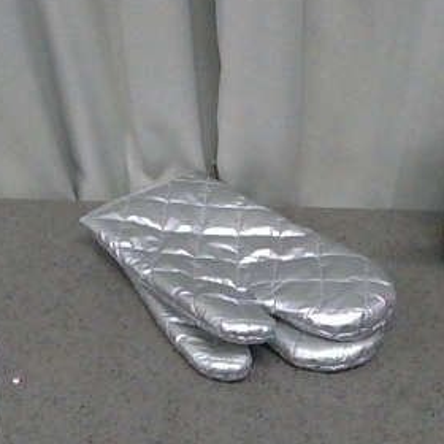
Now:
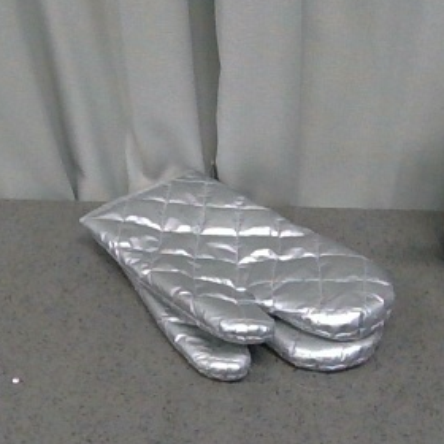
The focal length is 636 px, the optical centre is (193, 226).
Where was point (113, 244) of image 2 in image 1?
[114, 244]
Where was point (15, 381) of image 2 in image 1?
[15, 381]
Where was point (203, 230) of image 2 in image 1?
[204, 230]
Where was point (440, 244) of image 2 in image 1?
[441, 245]
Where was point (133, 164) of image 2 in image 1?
[134, 163]
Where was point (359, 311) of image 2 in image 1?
[360, 311]
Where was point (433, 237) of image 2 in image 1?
[434, 237]
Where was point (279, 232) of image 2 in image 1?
[280, 232]
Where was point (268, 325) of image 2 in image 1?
[269, 326]
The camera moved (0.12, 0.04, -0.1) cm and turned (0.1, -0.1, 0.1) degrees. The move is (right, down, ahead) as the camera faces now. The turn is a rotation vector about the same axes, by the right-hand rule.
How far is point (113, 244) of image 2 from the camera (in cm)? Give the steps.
Match in image 1: (114, 244)
Lens distortion: small
Without the rotation = (114, 244) rotated by (-0.1, 0.1, -0.1) degrees = (115, 245)
Disparity in x = 115 - 113 = 2 px, too small to triangulate
Depth ≈ 55.7 cm
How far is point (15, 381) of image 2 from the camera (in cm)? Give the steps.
Match in image 1: (15, 381)
Lens distortion: small
Without the rotation = (15, 381) rotated by (-0.1, 0.1, -0.1) degrees = (16, 382)
Disparity in x = 16 - 15 = 1 px, too small to triangulate
Depth ≈ 46.7 cm
